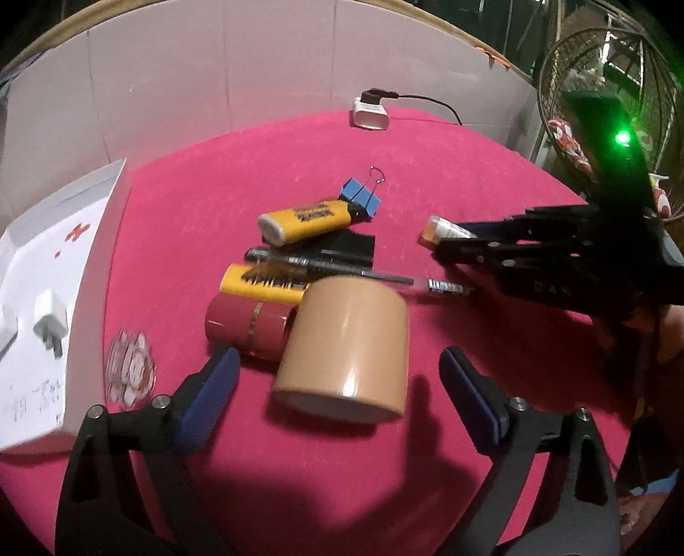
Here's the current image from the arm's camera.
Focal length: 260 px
Answer this for the image: the spot at column 346, row 355 closer to the camera than the spot at pixel column 438, row 117? Return a boolean.
true
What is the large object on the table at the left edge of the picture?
A white open box
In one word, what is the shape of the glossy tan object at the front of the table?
Cylinder
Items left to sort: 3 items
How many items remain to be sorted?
There are 3 items left to sort.
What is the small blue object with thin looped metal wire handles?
It is a binder clip.
